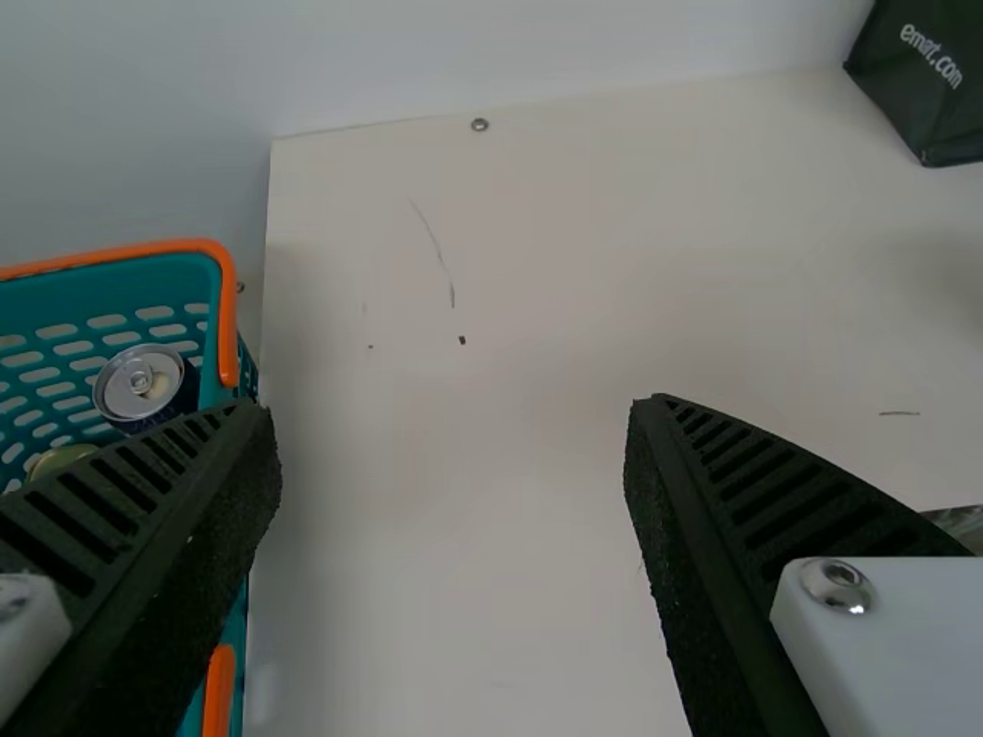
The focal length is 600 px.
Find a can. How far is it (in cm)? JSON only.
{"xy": [145, 387], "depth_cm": 36.0}
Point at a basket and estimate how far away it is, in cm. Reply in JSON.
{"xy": [72, 310], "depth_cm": 40.0}
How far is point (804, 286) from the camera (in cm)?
39.0
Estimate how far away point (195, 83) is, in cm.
44.1
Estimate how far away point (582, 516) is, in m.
0.319
